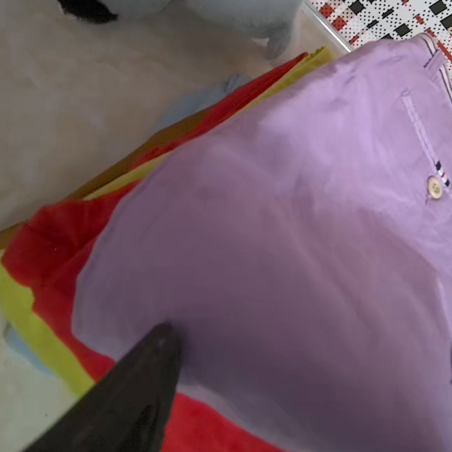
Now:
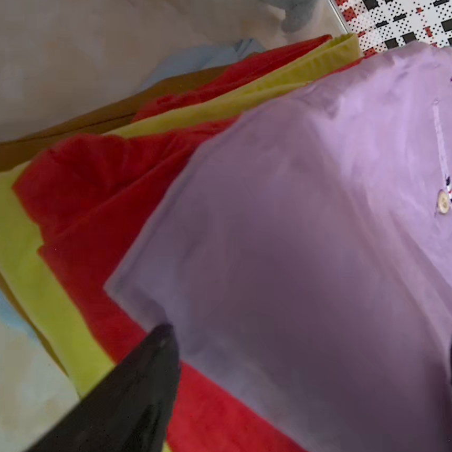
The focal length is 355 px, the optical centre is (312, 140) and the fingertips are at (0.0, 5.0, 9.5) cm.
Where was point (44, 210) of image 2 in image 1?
[28, 275]
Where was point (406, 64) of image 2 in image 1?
[352, 68]
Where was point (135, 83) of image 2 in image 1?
[137, 141]
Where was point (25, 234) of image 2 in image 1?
[26, 298]
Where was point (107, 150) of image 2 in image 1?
[71, 213]
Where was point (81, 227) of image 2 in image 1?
[54, 285]
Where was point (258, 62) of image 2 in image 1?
[239, 95]
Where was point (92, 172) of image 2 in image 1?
[60, 235]
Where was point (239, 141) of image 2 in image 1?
[152, 187]
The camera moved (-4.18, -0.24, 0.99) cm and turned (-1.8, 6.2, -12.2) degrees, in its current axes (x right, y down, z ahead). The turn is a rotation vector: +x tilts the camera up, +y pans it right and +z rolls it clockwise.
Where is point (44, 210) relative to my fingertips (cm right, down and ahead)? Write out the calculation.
Same point in image 1: (28, 275)
Lens distortion: small
With the camera's turn undone = (28, 275) rotated by (1.8, -6.2, 12.2) degrees = (-62, 203)
Shift in x = -62 - 44 = -106 px
Pixels from centre = -62 - 312 = -374 px
Depth = (focal length * move right - pixels from centre * move ahead) / shift = (355 * (-4.18) - (-374) * 0.99) / (-106) = (-1483.9 - (-370.26)) / (-106) = -1113.64 / (-106) = 10.5 cm
Right of the camera: about -8.0 cm
Down from the camera: about 1.9 cm
From the fingertips = (right, down, depth) - fingertips = (-8.0, 1.9, 10.5) - (0.0, 5.0, 9.5) = (-8.0, -3.1, 1.0) cm
Would closing now pinch that exact spot? no
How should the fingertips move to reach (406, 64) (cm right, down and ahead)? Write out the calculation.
Same point in image 1: (352, 68)
Lens distortion: small
With the camera's turn undone = (352, 68) rotated by (1.8, -6.2, 12.2) degrees = (329, 63)
Shift in x = 329 - 406 = -77 px
Pixels from centre = 329 - 312 = 17 px
Depth = (focal length * move right - pixels from centre * move ahead) / shift = (355 * (-4.18) - 17 * 0.99) / (-77) = (-1483.9 - 16.83) / (-77) = -1500.73 / (-77) = 19.5 cm
Right of the camera: about 5.1 cm
Down from the camera: about -3.9 cm
From the fingertips = (right, down, depth) - fingertips = (5.1, -3.9, 19.5) - (0.0, 5.0, 9.5) = (5.1, -8.9, 10.0) cm
Would closing now pinch that exact spot? no
